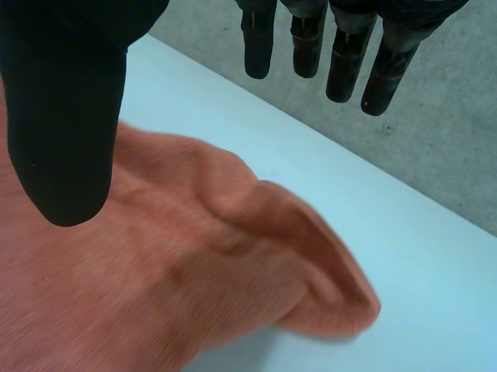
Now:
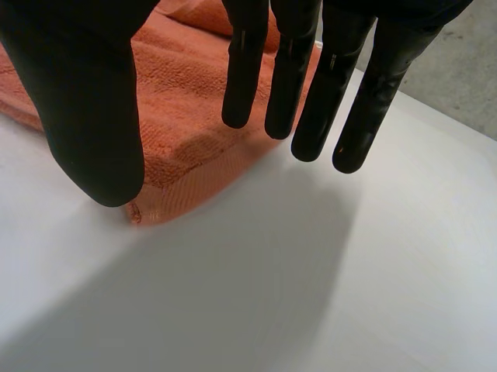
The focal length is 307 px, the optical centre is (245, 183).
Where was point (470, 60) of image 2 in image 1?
out of view
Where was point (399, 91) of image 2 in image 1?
[454, 212]
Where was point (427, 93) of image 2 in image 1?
[483, 218]
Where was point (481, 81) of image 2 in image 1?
out of view
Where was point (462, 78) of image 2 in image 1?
out of view
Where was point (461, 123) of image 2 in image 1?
out of view
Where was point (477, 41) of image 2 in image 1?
out of view
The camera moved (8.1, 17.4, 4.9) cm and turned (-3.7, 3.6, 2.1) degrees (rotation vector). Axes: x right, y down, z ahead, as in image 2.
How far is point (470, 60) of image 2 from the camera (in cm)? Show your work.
Match in image 1: out of view, so can't triangulate
Depth by eye: about 49.6 cm
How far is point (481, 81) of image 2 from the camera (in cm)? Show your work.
Match in image 1: out of view, so can't triangulate
Depth by eye: about 50.2 cm
